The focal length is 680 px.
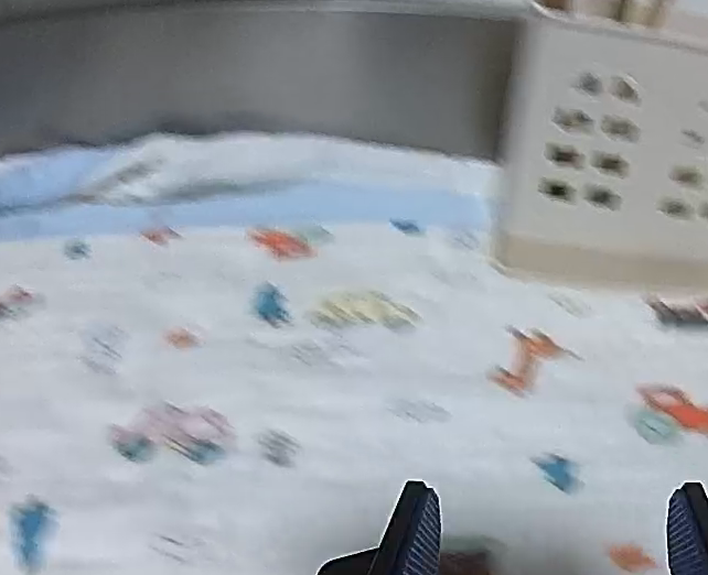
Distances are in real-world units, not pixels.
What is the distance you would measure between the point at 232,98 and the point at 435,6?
0.135 metres

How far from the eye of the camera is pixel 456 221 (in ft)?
1.300

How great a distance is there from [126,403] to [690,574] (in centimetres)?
24.3

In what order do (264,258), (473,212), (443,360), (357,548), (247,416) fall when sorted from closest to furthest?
(357,548), (247,416), (443,360), (264,258), (473,212)

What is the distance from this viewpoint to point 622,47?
0.886ft

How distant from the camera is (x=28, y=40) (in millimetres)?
387

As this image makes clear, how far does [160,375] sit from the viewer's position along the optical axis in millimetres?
294

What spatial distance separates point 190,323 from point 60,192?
16.6cm

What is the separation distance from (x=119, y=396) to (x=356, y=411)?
0.346 feet

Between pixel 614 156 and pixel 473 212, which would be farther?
pixel 473 212

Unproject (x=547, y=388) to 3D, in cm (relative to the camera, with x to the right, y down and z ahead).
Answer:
(8.4, 4.4, 28.5)

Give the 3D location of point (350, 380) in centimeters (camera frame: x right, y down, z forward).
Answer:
(-0.2, 3.9, 29.1)

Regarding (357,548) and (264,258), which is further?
(264,258)

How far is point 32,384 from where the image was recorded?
0.289m

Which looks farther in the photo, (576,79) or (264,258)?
(264,258)

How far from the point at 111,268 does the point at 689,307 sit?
1.033 ft

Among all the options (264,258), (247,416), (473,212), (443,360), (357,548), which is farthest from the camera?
(473,212)

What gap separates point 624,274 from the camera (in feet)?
1.116

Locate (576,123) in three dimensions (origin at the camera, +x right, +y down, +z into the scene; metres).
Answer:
(0.101, -0.078, 0.299)

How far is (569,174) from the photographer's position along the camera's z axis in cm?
31.5

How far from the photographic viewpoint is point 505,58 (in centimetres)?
39.3

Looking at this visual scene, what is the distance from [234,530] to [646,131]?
248 mm

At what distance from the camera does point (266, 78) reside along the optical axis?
404 millimetres
